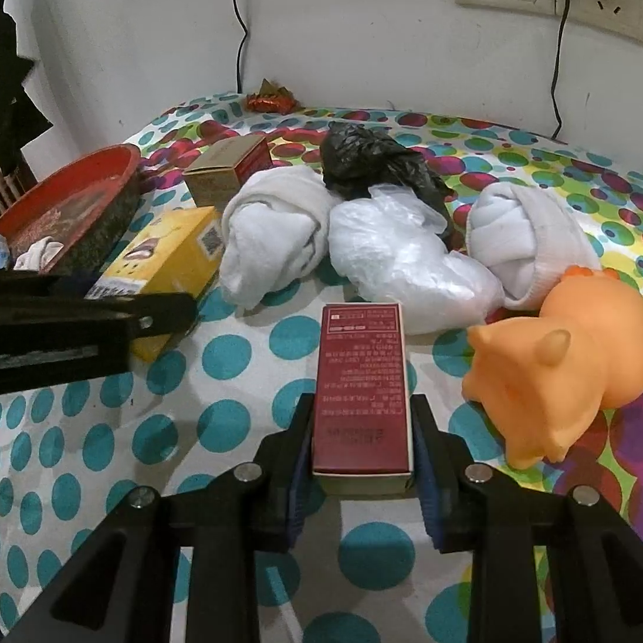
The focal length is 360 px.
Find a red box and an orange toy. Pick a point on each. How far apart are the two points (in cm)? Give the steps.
Red box: at (362, 443), depth ≈ 9.6 cm
Orange toy: at (542, 377), depth ≈ 8.5 cm
Gap in the image plane ≈ 5.1 cm
Depth gap = 9.6 - 8.5 = 1.1 cm
Distance = sqrt(gap in the image plane^2 + depth gap^2) = sqrt(5.1^2 + 1.1^2) = 5.2 cm
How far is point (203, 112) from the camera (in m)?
0.361
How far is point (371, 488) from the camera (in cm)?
10.1
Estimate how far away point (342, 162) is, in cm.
18.2
